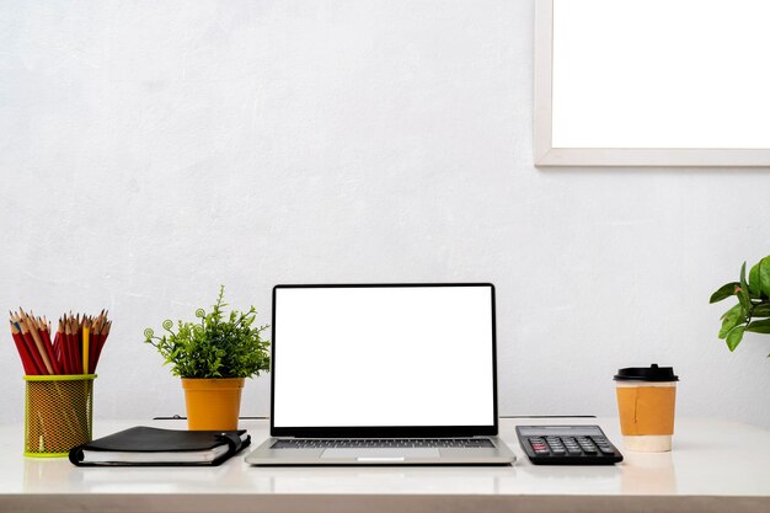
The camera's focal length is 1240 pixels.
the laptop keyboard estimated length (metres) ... 0.3
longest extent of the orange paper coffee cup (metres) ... 0.1
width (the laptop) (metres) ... 0.3
